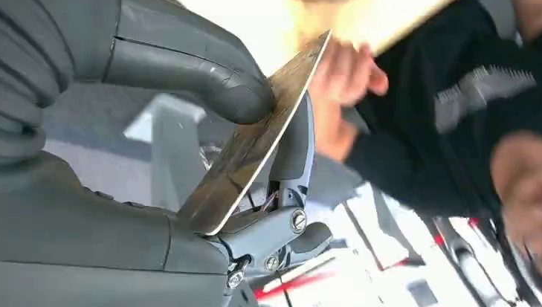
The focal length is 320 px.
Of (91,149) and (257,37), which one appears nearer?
(257,37)

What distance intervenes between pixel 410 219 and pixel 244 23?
3.19m

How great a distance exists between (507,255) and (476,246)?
0.442ft

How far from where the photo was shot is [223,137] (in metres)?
1.99

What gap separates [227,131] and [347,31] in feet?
4.84

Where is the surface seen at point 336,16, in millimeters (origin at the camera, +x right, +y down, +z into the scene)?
(99, -208, 485)

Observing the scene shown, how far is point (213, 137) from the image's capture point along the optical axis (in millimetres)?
1946

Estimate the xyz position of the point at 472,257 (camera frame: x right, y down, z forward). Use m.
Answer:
(0.932, 0.482, 1.503)

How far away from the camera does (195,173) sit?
1493 millimetres

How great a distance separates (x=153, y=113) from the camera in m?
1.55

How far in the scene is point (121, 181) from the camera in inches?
78.85

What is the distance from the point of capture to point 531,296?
1347mm

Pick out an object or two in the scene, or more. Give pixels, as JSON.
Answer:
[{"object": "thin card", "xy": [261, 134]}]

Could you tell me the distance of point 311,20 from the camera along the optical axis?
1.553ft

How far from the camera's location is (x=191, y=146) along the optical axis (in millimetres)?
1565

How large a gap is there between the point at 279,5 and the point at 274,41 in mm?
59
